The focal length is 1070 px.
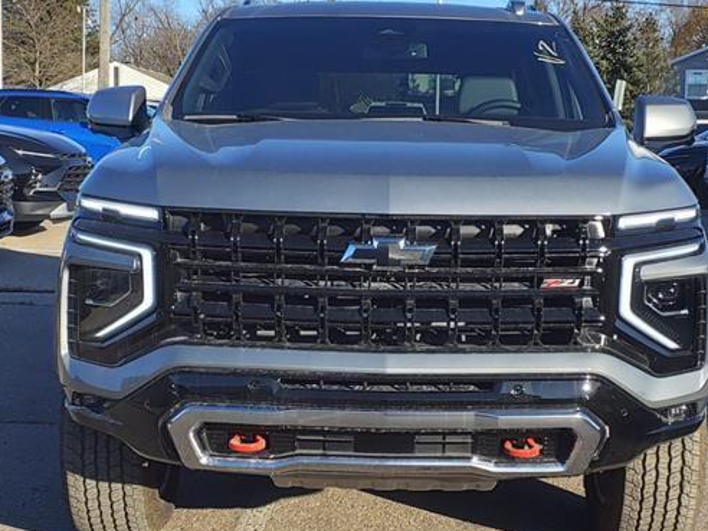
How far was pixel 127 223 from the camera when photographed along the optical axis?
128 inches

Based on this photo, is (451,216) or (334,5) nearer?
(451,216)

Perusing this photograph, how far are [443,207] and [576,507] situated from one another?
1.82m

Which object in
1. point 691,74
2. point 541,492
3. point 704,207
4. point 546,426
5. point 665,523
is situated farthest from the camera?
point 691,74

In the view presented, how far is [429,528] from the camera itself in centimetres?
413

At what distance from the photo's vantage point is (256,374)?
3093 millimetres

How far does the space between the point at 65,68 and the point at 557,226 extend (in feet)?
220

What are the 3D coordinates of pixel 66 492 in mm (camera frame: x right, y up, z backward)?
(-1001, -793, -3768)

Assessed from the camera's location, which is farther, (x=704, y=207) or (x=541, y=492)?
(x=704, y=207)

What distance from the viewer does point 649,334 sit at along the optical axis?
3.13 metres

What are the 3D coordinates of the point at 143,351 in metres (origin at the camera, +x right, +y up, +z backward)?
(-0.62, -0.25, -3.17)

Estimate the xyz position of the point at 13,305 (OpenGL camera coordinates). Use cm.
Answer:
(-265, -31, -843)

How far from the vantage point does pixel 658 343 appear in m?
3.14

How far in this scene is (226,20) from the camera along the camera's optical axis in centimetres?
492

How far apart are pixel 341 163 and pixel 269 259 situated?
1.23ft

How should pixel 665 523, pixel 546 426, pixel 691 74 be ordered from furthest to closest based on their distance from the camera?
1. pixel 691 74
2. pixel 665 523
3. pixel 546 426

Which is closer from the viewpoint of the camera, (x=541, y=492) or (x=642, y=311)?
(x=642, y=311)

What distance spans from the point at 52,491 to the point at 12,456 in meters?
0.53

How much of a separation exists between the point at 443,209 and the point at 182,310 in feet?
2.68

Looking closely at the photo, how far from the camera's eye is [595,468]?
323 centimetres

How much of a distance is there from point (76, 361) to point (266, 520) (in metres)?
1.27

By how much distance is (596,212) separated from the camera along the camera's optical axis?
10.2ft

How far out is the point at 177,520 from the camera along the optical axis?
419cm
